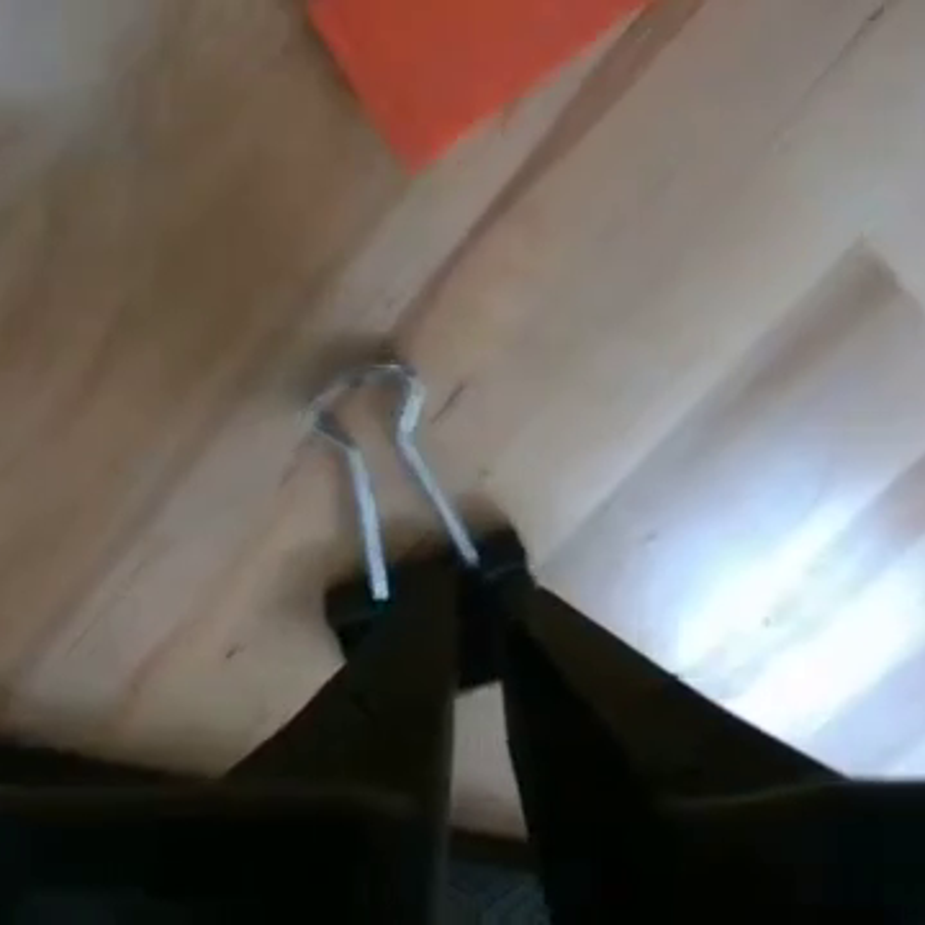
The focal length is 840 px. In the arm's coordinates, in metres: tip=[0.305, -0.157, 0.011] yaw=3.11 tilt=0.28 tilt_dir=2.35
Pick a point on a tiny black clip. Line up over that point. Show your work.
Tiny black clip: pixel (396, 489)
Where the gripper would land: (455, 534)
Error right in the image ≈ -0.009 m
Error up in the image ≈ 0.009 m
Image right, in the arm's axes = (cos(yaw), sin(yaw)) = (cos(3.11), sin(3.11)) = (-1.000, 0.032)
Image up, in the arm's axes = (-sin(yaw), cos(yaw)) = (-0.032, -1.000)
Move = error right · image right + error up · image up = -0.009 · (-1.000, 0.032) + 0.009 · (-0.032, -1.000) = (0.009, -0.009) m
Target = tip + move = (0.305, -0.157) + (0.009, -0.009) = (0.314, -0.166) m
Length of the move = √(0.009² + (-0.009)²) = 0.013 m
Lined up already (within 0.02 m)? 0.013 < 0.02, so yes
